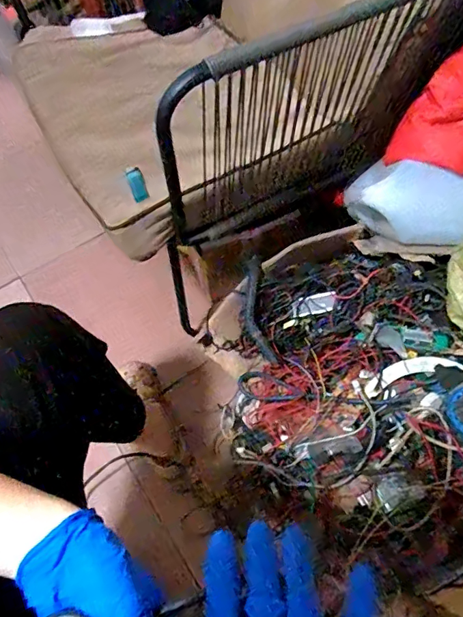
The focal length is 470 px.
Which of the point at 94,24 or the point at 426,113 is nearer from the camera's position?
the point at 426,113

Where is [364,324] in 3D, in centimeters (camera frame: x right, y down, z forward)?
(25.2, 3.1, 88.8)

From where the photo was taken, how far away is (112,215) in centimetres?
73.9

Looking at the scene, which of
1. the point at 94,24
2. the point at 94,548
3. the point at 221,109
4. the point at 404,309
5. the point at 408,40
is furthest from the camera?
the point at 94,24

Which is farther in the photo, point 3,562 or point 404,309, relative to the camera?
point 404,309

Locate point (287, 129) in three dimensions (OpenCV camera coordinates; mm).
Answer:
(90, -284, 735)

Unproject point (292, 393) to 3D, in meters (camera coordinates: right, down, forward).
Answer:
(0.119, 0.165, 0.914)

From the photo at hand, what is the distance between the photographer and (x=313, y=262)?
88.7 cm

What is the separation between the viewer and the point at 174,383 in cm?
101.0

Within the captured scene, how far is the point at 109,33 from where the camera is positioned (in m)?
1.014

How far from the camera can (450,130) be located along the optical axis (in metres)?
0.767

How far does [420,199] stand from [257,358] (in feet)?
1.382

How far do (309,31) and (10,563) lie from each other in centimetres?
60.0

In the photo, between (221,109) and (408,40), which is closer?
(221,109)

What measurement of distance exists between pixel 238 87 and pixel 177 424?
2.035 ft

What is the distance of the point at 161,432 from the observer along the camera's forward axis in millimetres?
920

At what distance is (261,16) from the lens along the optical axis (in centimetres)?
90.7

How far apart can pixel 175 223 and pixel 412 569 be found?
650 mm

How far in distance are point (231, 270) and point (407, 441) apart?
0.478 meters

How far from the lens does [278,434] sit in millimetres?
901

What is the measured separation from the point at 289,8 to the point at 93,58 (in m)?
0.434

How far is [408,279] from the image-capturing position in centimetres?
86.1

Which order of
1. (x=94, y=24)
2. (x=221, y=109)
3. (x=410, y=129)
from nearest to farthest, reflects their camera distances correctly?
(x=221, y=109), (x=410, y=129), (x=94, y=24)
